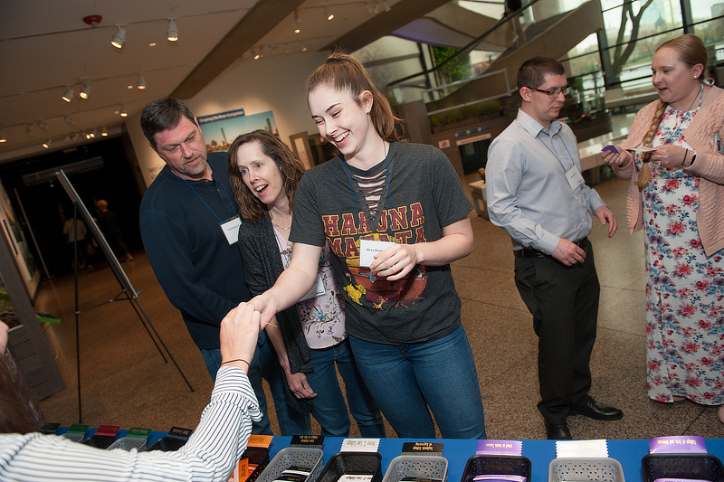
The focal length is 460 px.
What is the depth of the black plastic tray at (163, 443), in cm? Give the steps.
Edges: (144, 450), (186, 440)
Physical size ≈ 14.0 cm
Size in the image = √((186 - 144)² + (450 - 440)²) = 43 px
Distance = focal length × physical size / size in the image = 460 × 14.0 / 43 = 149.8 cm
